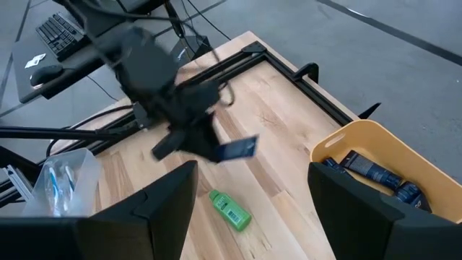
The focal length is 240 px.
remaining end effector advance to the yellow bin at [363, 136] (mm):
330
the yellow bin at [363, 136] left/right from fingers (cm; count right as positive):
25
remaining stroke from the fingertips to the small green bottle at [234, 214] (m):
0.27
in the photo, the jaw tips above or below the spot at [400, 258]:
above
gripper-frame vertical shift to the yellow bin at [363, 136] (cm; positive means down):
12
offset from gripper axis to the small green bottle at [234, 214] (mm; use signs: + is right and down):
(-5, 253)
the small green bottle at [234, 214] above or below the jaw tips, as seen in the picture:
below
